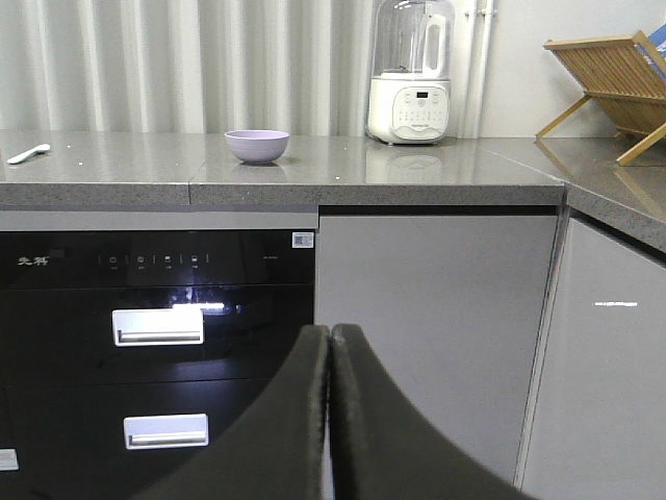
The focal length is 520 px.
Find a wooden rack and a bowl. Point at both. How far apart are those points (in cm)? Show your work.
Wooden rack: at (611, 68), depth ≈ 126.4 cm
Bowl: at (255, 146), depth ≈ 99.6 cm
Difference in the image plane ≈ 85.5 cm
Depth difference = 126.4 − 99.6 = 26.8 cm
Total distance = √(difference in the image plane² + depth difference²) = √(85.5² + 26.8²) = 89.6 cm
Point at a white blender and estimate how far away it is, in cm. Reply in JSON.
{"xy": [410, 83], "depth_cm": 131.0}
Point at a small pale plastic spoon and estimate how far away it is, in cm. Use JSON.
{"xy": [43, 148], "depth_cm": 112.6}
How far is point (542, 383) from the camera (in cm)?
107.4
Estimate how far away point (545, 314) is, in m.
1.05
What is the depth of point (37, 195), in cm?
88.4
